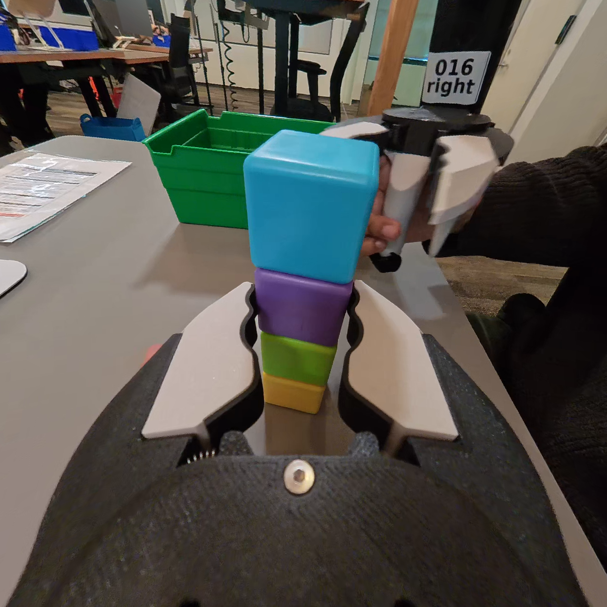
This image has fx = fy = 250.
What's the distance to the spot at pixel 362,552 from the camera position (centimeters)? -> 4.1
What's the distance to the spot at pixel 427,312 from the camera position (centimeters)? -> 27.6
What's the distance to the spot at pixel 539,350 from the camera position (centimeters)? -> 26.4
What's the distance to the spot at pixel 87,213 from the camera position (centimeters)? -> 36.0
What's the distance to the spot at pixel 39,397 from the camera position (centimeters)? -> 18.3
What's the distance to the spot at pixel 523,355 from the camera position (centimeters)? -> 27.3
